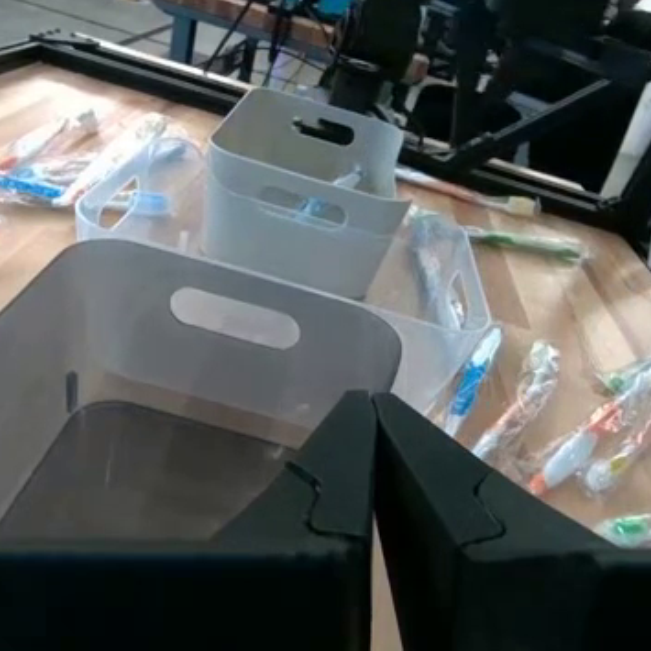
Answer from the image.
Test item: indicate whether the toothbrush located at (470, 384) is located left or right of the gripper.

right

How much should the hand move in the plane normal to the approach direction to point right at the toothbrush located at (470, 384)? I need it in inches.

3.5 inches to the right, 4.3 inches down

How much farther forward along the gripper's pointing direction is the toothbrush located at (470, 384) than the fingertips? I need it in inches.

roughly 9.8 inches

